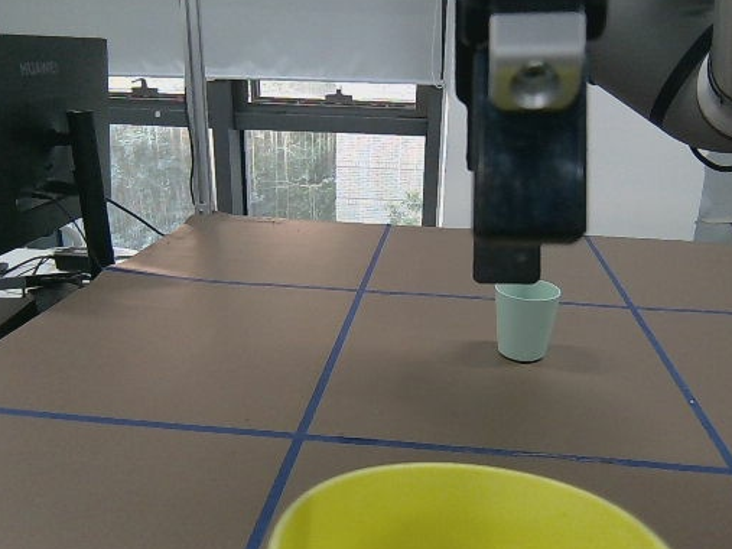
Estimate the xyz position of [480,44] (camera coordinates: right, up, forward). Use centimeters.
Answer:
(2.6, 5.2, 15.0)

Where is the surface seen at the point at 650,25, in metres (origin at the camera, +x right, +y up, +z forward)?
(0.198, 0.174, 0.459)

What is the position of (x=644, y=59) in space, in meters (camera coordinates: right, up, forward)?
(0.198, 0.153, 0.469)

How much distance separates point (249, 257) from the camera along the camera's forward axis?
3.720ft

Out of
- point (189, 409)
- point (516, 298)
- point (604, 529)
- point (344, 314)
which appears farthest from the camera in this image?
point (344, 314)

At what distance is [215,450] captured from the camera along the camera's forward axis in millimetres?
609

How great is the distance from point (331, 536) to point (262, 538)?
1.322 ft

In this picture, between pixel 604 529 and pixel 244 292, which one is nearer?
pixel 604 529

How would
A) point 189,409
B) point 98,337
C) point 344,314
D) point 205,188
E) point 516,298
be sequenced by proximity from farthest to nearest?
point 205,188 → point 344,314 → point 98,337 → point 516,298 → point 189,409

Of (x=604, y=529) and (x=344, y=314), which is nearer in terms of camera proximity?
(x=604, y=529)

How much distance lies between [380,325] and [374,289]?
0.13m

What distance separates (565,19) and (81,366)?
28.83 inches

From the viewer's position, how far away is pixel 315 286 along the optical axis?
3.305ft

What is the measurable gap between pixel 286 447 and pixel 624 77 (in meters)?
0.42

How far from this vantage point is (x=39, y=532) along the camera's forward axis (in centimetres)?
50.4

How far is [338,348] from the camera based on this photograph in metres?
0.81

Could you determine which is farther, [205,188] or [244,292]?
[205,188]

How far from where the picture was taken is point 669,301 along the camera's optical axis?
0.99 metres

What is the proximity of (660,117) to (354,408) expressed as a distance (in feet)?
1.29

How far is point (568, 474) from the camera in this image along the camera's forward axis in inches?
22.73

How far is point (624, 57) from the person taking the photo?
1.570 feet

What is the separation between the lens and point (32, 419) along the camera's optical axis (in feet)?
2.14

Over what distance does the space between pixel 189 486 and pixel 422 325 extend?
405 millimetres
